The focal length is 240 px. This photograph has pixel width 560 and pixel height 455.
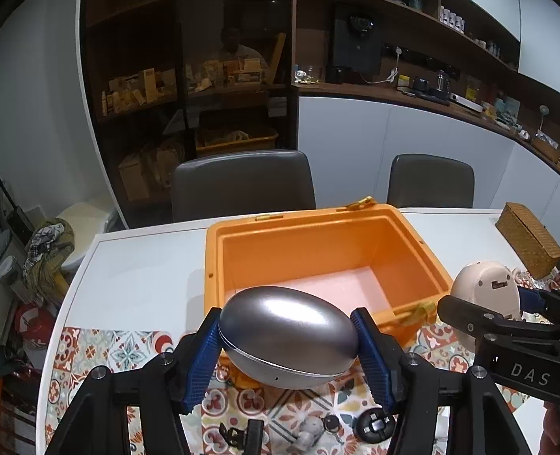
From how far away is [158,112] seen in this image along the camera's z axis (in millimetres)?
1248

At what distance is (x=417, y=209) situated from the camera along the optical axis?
0.62 m

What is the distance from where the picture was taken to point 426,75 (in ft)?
3.55

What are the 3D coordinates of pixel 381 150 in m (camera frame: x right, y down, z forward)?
(0.439, -0.344, 0.960)

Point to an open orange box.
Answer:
(416,242)

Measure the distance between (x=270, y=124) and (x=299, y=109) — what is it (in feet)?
1.31

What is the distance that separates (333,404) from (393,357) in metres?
0.28

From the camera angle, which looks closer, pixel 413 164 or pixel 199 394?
pixel 199 394

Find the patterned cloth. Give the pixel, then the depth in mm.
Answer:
[93,353], 296 mm

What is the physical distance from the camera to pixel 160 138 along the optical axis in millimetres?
1096

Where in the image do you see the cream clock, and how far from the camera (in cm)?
[484, 286], 11.6 cm

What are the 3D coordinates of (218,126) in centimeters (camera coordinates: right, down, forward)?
(-31.5, -51.8, 113.7)

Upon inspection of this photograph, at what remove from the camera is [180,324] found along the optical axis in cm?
36.2

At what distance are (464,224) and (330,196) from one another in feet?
1.98

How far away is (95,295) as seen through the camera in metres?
0.40

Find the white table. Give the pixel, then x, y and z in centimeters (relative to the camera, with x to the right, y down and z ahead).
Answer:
(141,266), at (-30.3, 7.9, 46.2)

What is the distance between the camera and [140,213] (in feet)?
3.66

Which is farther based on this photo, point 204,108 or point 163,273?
point 204,108

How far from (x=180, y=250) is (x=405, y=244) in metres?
0.44

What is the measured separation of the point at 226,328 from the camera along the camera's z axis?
0.291ft

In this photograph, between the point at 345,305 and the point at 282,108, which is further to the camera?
the point at 282,108

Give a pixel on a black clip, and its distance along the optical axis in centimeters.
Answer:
(251, 444), 19.9 centimeters

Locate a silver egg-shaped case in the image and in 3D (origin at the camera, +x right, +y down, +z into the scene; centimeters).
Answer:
(286, 332), at (0.2, 3.9, 8.4)
